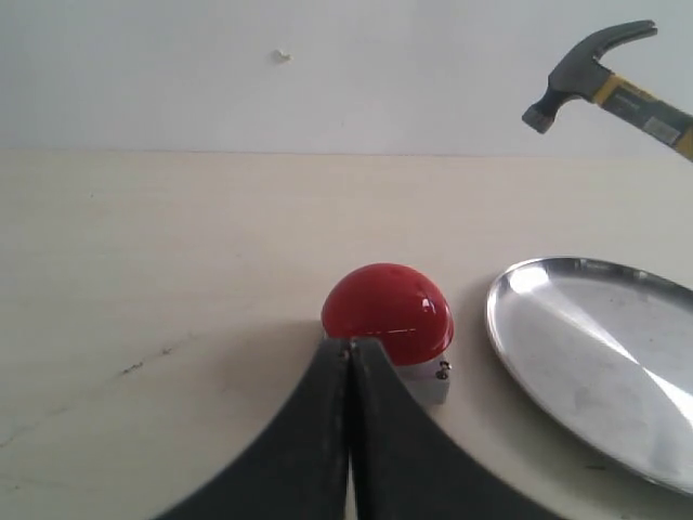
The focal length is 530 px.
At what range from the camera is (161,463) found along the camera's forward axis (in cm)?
30.2

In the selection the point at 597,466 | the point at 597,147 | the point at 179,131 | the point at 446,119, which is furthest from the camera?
the point at 597,147

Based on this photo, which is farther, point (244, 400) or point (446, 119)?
point (446, 119)

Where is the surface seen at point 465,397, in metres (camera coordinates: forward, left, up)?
(0.372, -0.084, -0.112)

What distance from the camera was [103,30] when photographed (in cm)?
57.4

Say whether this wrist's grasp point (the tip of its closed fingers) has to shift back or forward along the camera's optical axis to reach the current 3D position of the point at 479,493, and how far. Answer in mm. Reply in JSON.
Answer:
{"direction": "back", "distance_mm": 57}

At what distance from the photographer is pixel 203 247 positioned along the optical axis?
0.491 meters

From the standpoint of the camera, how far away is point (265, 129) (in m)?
0.684

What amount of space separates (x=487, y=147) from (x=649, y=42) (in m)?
0.257

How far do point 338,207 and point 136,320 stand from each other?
0.263 meters

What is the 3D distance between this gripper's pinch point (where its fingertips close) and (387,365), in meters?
0.020

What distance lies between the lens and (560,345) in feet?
1.398

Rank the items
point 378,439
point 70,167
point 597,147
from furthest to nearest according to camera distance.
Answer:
point 597,147, point 70,167, point 378,439

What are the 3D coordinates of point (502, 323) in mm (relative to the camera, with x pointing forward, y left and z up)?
(435, -129, -71)

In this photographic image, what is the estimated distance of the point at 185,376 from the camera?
0.357 metres

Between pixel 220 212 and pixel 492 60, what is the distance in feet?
1.360

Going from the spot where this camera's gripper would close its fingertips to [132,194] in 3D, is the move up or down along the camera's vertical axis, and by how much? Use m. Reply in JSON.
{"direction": "up", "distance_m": 0.075}

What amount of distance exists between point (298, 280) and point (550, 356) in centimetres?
21.3

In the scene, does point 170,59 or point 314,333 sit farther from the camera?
point 170,59

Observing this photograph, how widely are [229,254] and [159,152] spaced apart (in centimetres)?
24.0

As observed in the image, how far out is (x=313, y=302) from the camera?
0.441 metres

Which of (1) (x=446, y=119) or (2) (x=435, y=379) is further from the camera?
(1) (x=446, y=119)

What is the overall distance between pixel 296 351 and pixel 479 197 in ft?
1.196

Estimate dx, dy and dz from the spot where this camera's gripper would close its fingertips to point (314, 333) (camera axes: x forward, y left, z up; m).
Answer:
(0.289, 0.024, -0.043)

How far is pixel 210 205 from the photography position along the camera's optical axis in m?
0.560

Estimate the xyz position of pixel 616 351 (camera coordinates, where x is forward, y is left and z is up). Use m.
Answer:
(0.429, -0.218, -0.092)

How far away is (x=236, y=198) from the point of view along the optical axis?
1.908ft
